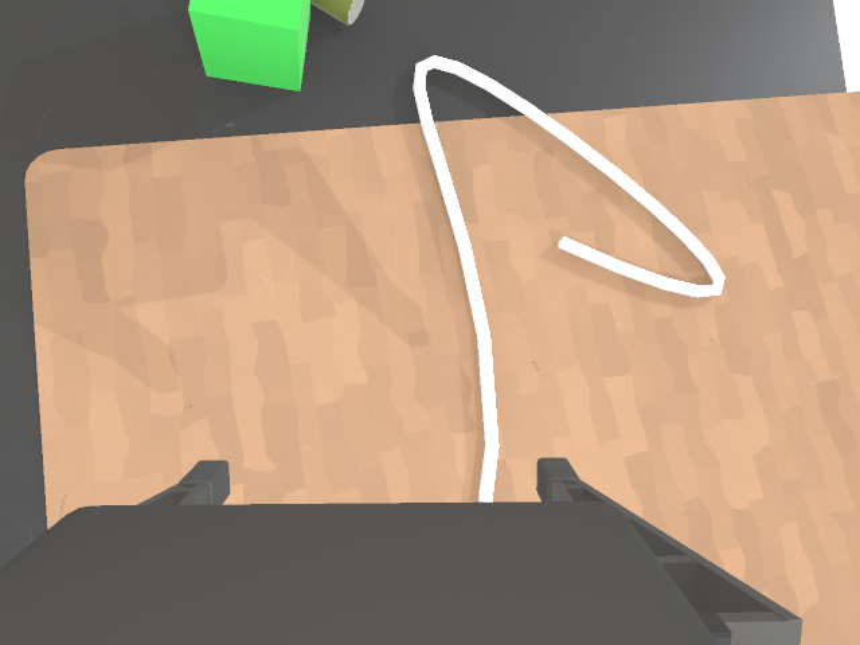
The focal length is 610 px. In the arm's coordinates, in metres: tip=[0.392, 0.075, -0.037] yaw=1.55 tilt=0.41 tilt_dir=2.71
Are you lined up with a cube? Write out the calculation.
Cube: at (253, 39)
Going straight down, the gripper lands at: (370, 473)
Error right in the image ≈ -0.043 m
Error up in the image ≈ 0.138 m
Image right, in the arm's axes = (cos(yaw), sin(yaw)) = (cos(1.55), sin(1.55)) = (0.021, 1.000)
Image up, in the arm's axes = (-sin(yaw), cos(yaw)) = (-1.000, 0.021)
Move = error right × image right + error up × image up = -0.043 × (0.021, 1.000) + 0.138 × (-1.000, 0.021) = (-0.139, -0.040) m
New position = tip + move = (0.392, 0.075) + (-0.139, -0.040) = (0.253, 0.035) m
Distance to move = √((-0.139)² + (-0.040)²) = 0.145 m
Lined up (within 0.02 m)? 0.145 ≥ 0.02, so no
